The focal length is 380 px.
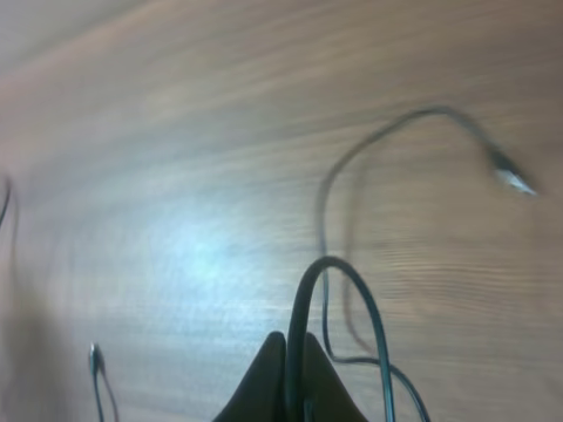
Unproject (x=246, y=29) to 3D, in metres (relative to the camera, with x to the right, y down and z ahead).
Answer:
(-0.035, -0.185, 0.388)

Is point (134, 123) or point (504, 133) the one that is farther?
point (134, 123)

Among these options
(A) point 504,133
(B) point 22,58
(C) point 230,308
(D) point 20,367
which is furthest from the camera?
(B) point 22,58

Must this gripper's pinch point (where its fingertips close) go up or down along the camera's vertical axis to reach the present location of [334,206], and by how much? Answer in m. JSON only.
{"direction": "up", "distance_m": 0.038}

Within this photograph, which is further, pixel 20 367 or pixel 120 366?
pixel 20 367

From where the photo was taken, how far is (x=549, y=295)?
219 mm

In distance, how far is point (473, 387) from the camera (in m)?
0.23

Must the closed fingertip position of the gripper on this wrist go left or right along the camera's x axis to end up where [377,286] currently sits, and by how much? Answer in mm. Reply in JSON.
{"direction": "right", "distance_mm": 65}

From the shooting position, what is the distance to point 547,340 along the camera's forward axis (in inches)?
8.45

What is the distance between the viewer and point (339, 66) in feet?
1.07

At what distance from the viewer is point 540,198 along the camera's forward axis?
9.19 inches

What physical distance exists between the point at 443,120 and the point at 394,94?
45 mm

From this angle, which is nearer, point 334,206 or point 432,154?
point 432,154

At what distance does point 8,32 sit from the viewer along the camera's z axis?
21.91 inches

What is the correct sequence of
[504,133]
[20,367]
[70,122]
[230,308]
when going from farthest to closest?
1. [70,122]
2. [20,367]
3. [230,308]
4. [504,133]

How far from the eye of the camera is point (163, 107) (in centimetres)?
41.8

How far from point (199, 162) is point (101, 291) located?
0.17 metres

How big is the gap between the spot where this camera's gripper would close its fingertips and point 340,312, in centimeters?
18.8

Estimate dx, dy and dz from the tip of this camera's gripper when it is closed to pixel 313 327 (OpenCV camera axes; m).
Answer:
(0.021, 0.052, 0.186)

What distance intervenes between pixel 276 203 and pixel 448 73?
0.549 feet

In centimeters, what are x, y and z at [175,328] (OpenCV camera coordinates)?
(-9.3, 10.4, 33.9)

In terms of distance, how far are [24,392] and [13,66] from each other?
48.8 cm

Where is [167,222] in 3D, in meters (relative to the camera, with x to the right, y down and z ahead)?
(-0.111, 0.011, 0.374)

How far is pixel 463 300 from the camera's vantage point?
0.24 meters

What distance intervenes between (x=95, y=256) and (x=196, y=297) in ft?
0.48

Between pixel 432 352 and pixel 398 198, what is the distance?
10.6 centimetres

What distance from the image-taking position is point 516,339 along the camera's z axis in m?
0.22
